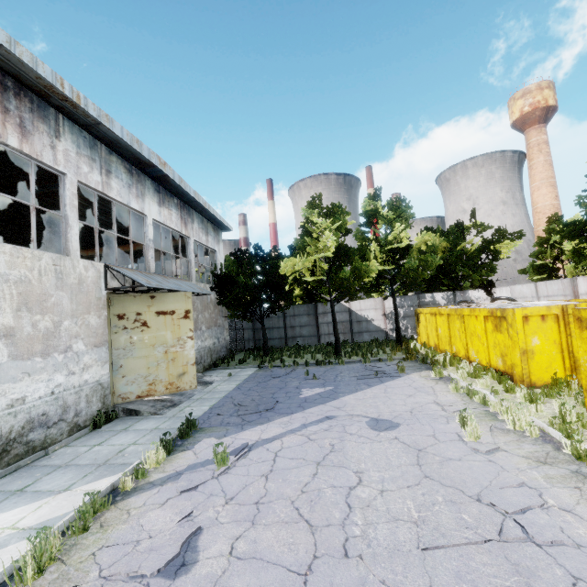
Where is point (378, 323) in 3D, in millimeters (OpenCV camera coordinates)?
(7308, 2568, 25281)

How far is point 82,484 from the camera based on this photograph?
19.5 ft

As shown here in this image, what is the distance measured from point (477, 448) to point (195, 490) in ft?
18.2

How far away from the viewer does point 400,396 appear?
9859 millimetres

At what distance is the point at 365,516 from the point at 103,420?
28.9ft

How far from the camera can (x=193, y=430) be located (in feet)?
27.4

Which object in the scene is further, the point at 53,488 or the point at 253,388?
the point at 253,388

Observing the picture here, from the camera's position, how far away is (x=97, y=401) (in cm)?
962

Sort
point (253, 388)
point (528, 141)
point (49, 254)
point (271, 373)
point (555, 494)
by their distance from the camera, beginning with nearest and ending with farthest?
point (555, 494)
point (49, 254)
point (253, 388)
point (271, 373)
point (528, 141)

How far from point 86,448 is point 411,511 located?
8.01 meters

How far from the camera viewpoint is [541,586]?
10.2 feet

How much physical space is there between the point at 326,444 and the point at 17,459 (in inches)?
294

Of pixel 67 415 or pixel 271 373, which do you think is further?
pixel 271 373

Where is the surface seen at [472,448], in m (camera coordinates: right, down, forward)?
(3.69, 3.18, 6.04)

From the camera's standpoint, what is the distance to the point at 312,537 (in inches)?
160

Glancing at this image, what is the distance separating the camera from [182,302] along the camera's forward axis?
38.2 ft

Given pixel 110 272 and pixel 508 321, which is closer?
pixel 508 321

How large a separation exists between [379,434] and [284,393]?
4.90 m

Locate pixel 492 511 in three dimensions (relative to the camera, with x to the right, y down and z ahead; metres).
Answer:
(2.90, 3.17, 4.27)

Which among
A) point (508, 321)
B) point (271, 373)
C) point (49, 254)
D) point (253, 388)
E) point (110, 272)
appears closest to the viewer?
point (49, 254)

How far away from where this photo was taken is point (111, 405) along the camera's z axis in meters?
10.1

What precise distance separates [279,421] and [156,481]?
3.55 metres

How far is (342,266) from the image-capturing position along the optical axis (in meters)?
19.1
